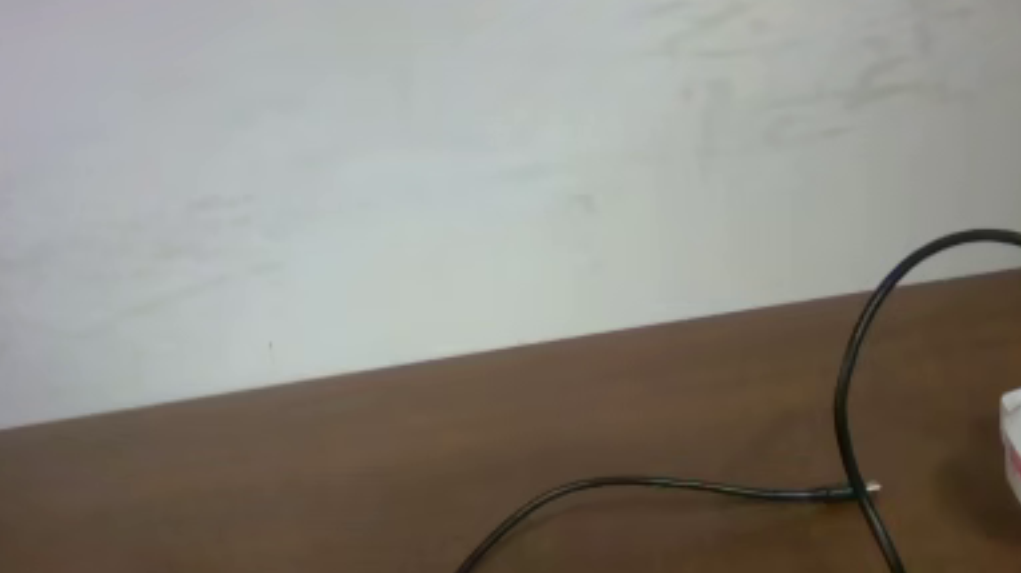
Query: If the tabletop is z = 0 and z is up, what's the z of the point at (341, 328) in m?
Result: 0.037 m
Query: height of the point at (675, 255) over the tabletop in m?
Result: 0.049 m
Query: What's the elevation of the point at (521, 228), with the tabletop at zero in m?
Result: 0.087 m
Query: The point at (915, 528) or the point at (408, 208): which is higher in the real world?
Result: The point at (408, 208)
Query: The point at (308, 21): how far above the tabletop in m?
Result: 0.245 m
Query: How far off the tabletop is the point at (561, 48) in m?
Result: 0.197 m
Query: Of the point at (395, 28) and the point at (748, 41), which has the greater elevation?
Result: The point at (395, 28)
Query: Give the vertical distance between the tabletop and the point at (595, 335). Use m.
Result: 0.000 m
